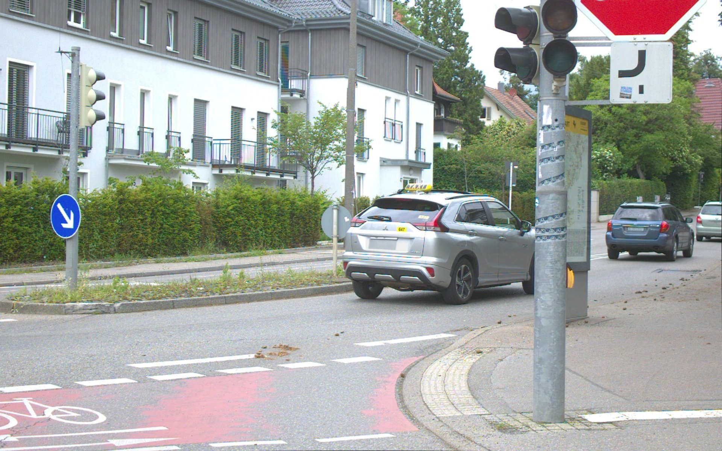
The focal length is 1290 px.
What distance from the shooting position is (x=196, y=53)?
47.2 metres

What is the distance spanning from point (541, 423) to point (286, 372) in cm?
324

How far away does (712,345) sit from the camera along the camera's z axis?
1340 centimetres

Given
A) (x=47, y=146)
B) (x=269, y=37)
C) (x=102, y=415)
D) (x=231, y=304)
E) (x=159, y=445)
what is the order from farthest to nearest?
(x=269, y=37)
(x=47, y=146)
(x=231, y=304)
(x=102, y=415)
(x=159, y=445)

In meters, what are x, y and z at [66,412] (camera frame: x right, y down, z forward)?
(-2.11, 1.37, 9.30)

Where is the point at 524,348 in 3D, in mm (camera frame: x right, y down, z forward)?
(1717, 1308, 13308)

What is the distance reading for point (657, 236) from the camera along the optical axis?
3215 centimetres

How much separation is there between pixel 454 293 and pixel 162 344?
19.7ft

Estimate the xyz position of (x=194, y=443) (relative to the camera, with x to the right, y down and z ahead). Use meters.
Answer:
(-1.04, 1.40, 8.17)

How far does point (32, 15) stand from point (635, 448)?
109 feet

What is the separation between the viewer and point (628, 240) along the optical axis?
32.4 meters

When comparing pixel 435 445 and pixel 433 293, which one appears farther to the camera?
pixel 433 293

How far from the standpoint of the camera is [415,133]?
6576 centimetres

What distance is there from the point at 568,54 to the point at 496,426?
2.60 meters

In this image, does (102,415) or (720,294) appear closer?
(102,415)

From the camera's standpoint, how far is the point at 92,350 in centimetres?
1293

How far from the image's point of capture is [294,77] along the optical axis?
199ft

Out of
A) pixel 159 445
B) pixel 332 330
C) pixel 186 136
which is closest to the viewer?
pixel 159 445

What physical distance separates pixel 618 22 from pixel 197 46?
130 ft

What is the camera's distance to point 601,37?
9.24 m

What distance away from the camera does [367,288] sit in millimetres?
19347

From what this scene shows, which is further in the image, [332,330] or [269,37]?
[269,37]

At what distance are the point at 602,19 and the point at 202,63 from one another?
130 feet
